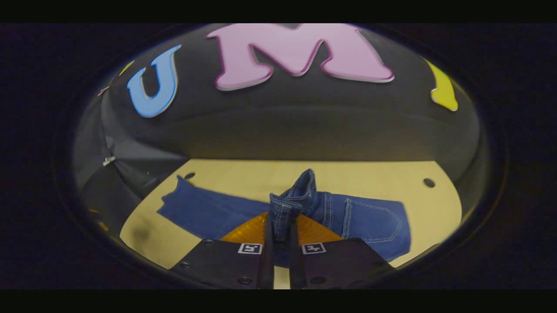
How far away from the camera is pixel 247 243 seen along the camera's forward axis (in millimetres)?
78

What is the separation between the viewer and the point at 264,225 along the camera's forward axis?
111mm

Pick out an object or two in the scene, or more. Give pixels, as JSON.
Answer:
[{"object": "back pocket", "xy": [370, 217]}, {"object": "waistband", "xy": [285, 208]}]

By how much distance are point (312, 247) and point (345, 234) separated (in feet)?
0.441

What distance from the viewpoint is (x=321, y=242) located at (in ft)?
0.252

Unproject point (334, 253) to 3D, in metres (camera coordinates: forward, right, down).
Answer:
(0.056, 0.034, 0.059)

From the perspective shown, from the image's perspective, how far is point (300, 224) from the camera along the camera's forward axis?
114 mm

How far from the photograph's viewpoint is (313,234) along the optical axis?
0.299 feet

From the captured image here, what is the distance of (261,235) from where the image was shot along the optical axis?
91 millimetres

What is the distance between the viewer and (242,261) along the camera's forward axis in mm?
51

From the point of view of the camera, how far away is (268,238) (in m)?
0.087

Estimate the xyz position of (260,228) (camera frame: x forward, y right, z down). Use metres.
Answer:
(0.105, -0.016, 0.062)
